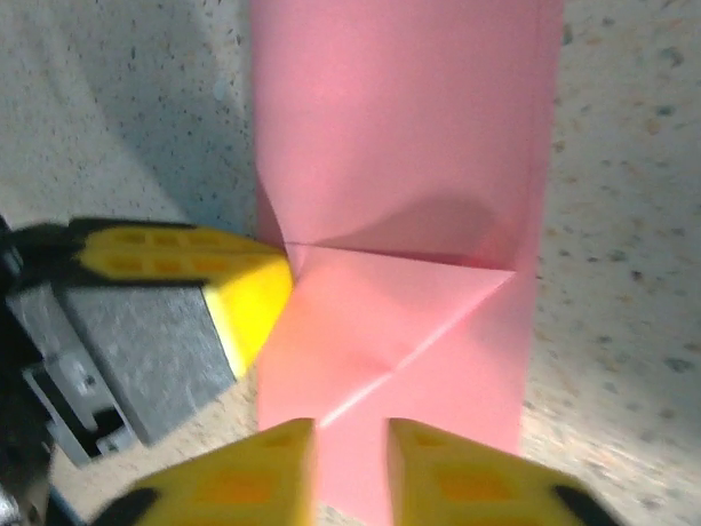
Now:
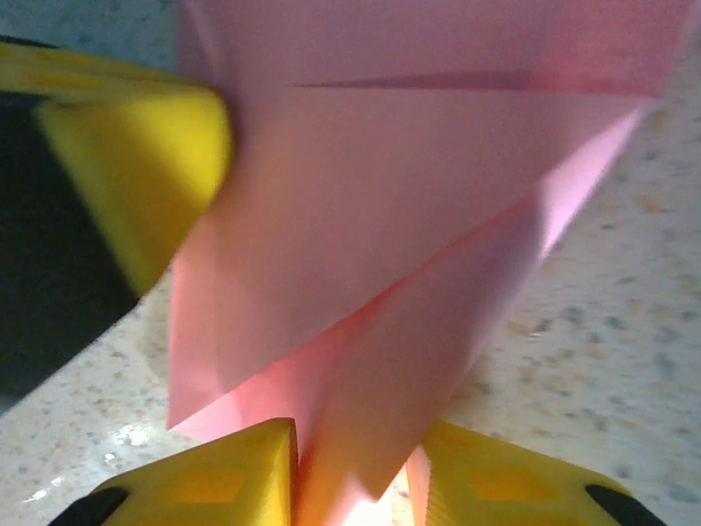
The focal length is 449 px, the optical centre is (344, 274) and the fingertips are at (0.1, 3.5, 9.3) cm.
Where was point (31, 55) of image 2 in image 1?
[187, 239]
